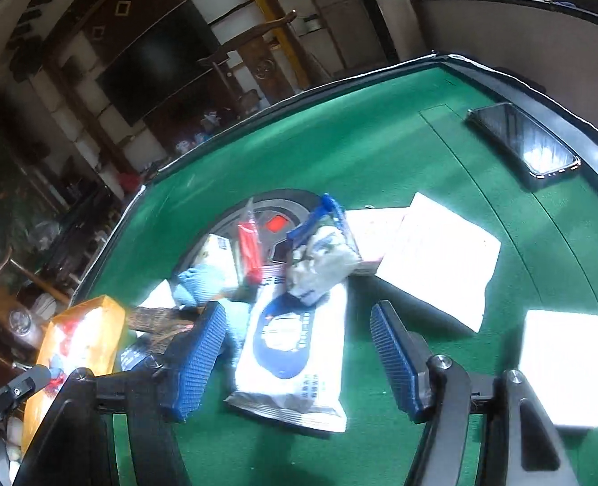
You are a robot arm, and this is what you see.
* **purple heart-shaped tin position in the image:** Not in the image.
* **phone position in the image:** x=521, y=140
